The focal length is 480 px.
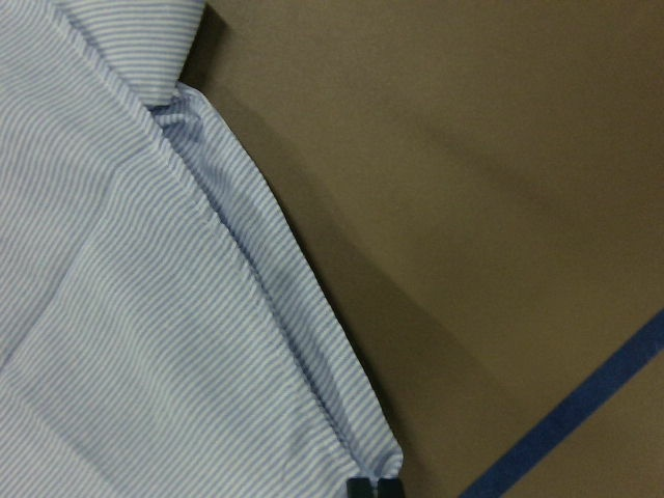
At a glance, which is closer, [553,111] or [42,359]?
[553,111]

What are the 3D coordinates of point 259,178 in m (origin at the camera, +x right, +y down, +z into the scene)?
(-0.027, -0.026, 0.179)

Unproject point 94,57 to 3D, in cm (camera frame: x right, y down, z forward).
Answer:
(-9.1, -7.3, 18.4)

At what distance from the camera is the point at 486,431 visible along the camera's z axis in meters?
0.169

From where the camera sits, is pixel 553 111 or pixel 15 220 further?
pixel 15 220

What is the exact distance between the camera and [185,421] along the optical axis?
174 millimetres

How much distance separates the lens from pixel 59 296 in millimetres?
192

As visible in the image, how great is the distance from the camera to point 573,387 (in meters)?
0.163

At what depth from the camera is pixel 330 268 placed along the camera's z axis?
0.180 metres

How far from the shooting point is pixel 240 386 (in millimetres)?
169

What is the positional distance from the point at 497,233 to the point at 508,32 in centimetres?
6.9

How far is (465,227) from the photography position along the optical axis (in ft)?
0.554

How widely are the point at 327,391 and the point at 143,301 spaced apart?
77mm

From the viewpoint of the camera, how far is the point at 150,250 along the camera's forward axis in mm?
179

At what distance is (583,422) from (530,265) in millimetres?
56

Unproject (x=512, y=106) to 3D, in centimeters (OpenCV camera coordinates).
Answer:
(6.1, -4.9, 16.5)

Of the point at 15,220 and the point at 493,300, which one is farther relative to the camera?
the point at 15,220

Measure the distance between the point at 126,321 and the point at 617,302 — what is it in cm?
17.5

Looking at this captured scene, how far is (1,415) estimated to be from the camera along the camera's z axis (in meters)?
0.199

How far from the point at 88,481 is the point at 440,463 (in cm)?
13.7

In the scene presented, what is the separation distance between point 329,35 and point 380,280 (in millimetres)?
93
